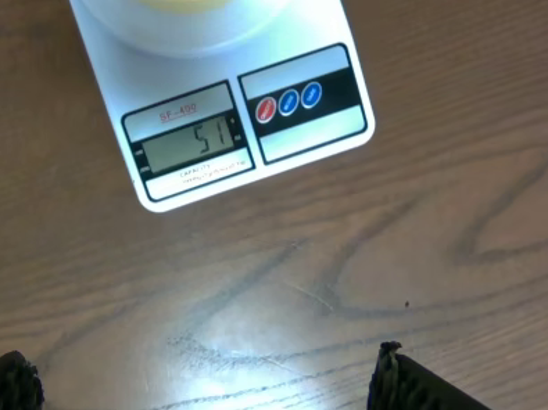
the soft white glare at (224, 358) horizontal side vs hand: right
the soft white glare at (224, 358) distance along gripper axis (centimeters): 15.3
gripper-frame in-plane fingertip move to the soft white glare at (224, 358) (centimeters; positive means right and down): (1.1, 13.5)
